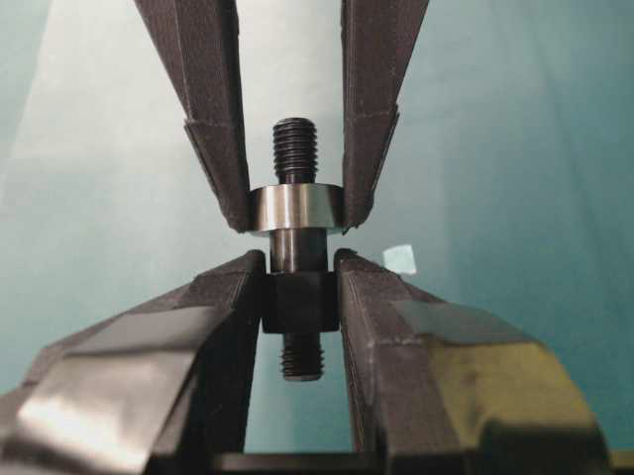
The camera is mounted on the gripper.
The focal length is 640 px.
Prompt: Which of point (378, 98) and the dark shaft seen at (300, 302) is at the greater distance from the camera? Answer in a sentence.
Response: It would be the dark shaft seen at (300, 302).

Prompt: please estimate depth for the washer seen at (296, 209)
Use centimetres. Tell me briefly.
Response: About 15.7cm from the camera.

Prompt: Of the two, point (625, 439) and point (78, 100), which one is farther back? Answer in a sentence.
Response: The farther one is point (78, 100).

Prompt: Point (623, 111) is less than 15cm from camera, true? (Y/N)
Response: N

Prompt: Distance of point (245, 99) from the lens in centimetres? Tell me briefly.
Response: Somewhere near 30.6cm.

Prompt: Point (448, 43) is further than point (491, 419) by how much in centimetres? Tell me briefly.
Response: Roughly 23.9cm farther from the camera.

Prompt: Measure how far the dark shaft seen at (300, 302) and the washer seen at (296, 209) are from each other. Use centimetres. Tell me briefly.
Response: Best guess: 2.3cm.

